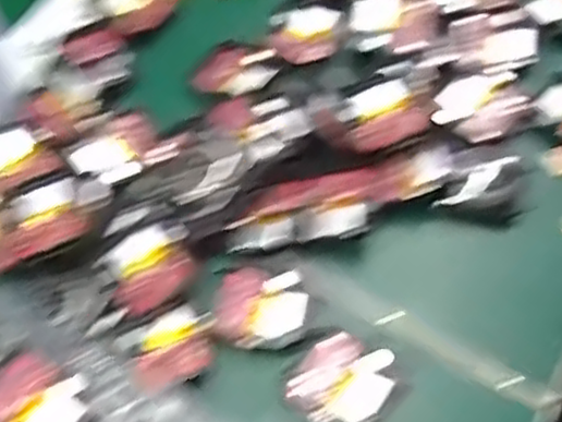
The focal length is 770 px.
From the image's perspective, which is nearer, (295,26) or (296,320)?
(296,320)

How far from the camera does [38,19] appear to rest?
0.463 m

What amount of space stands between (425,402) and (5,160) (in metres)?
0.235

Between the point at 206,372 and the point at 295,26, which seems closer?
the point at 206,372

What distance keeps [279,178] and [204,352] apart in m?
0.092

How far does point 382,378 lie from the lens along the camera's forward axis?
0.339m

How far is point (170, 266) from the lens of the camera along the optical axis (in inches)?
13.72

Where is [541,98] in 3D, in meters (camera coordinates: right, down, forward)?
(0.136, -0.059, 0.414)

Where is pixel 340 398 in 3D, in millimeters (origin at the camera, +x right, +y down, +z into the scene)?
(25, 80, 331)

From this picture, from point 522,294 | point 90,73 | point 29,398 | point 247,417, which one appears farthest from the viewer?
point 90,73

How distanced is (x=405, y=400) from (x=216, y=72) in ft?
0.652

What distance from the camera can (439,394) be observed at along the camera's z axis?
1.138 ft

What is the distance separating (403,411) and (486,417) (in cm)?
3.6

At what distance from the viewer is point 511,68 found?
16.63 inches

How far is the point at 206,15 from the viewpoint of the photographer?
1.498ft

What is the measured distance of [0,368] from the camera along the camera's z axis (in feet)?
0.983

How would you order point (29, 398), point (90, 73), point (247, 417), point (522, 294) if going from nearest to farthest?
point (29, 398), point (247, 417), point (522, 294), point (90, 73)

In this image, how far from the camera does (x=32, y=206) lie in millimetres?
371

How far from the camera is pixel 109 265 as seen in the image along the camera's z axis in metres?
0.355

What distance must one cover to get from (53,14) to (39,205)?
0.145 m

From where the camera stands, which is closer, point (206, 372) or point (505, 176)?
point (206, 372)

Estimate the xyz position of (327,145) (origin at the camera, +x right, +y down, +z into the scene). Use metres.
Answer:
(0.022, -0.031, 0.376)

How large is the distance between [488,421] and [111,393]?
0.538ft
